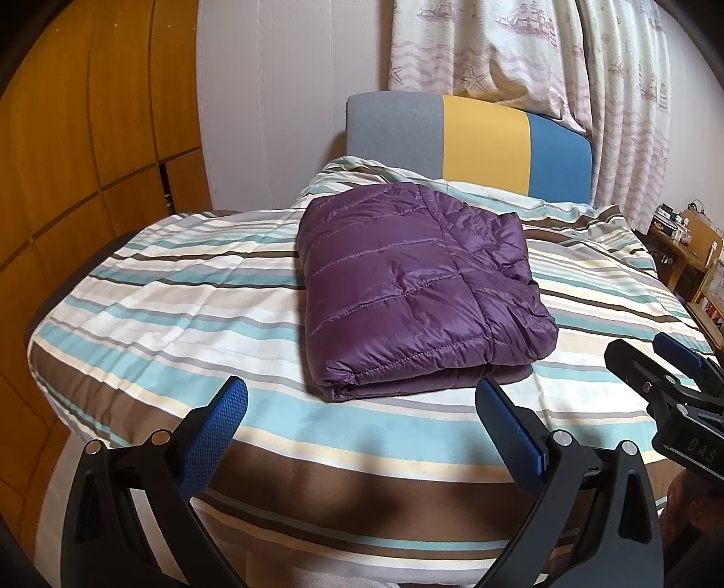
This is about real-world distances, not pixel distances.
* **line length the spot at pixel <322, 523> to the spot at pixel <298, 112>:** 154.9 cm
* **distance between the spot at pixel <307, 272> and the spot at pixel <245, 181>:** 146.5 cm
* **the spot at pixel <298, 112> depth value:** 116.5 cm
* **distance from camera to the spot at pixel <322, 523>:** 15.4 cm
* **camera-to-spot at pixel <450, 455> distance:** 19.7 cm
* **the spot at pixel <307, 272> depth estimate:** 29.9 cm
